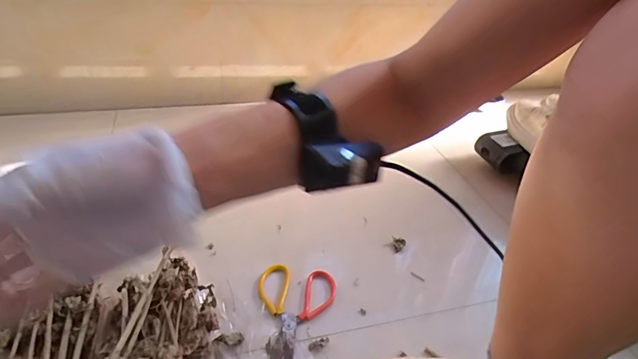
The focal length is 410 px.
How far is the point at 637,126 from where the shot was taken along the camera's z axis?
0.678 ft

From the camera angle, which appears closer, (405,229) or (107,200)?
(107,200)

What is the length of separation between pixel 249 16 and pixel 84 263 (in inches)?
42.86

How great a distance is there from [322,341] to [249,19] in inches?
37.85

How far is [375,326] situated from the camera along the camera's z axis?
62.4cm

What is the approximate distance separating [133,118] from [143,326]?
0.79 m

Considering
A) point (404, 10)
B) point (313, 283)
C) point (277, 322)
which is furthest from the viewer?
point (404, 10)

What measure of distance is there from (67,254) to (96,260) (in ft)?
0.06

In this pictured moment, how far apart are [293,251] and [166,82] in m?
0.85

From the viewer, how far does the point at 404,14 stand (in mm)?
1261

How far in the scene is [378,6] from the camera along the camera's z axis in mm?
1210

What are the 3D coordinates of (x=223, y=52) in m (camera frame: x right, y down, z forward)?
(-0.294, -0.391, 1.273)

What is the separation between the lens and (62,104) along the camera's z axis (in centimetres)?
109.8

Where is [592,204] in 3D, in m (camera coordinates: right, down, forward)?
(0.161, 0.015, 0.243)

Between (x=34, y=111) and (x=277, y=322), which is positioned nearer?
(x=277, y=322)

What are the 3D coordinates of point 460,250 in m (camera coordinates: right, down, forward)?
(0.260, 0.131, 0.753)

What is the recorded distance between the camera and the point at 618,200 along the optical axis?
0.23m

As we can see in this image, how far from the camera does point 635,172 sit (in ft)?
0.72

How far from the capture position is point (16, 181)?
196 mm

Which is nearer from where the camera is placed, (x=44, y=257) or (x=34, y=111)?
(x=44, y=257)

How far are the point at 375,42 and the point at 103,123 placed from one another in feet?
2.66

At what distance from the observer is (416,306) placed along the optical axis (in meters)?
0.66

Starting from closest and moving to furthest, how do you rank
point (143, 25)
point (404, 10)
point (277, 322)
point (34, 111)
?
point (277, 322)
point (143, 25)
point (34, 111)
point (404, 10)
